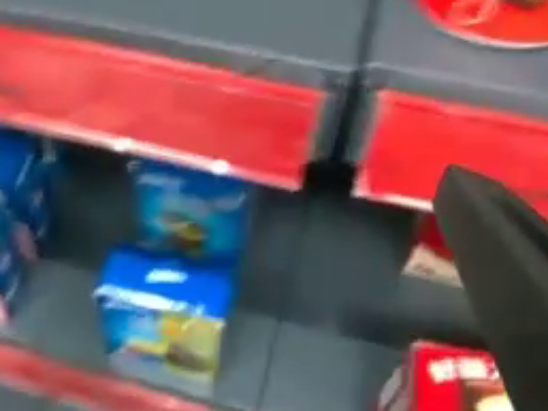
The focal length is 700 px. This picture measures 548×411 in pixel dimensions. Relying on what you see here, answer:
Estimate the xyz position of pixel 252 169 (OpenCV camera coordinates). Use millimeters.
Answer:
(-9, -14, 265)

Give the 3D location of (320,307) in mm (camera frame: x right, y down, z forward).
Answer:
(35, 84, 596)

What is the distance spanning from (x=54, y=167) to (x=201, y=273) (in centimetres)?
20.5

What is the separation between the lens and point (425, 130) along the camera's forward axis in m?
0.25

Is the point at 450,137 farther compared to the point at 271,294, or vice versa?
the point at 271,294

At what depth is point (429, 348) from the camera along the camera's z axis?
19.29 inches

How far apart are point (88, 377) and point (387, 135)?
384 mm

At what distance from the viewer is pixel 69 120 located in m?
0.27

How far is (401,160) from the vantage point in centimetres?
25.8

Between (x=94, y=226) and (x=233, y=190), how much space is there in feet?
0.54

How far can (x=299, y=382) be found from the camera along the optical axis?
560mm

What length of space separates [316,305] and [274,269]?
0.05 m

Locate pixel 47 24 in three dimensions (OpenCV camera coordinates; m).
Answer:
(-0.086, -0.070, 0.257)

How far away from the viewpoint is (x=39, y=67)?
0.26 m

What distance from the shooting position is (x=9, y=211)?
0.53 m

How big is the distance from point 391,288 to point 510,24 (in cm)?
38.4

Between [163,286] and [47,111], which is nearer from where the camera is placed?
[47,111]

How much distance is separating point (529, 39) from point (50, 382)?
1.500 ft

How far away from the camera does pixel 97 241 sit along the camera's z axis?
1.990 feet

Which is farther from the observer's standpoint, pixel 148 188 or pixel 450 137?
pixel 148 188

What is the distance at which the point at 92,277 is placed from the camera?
586 millimetres
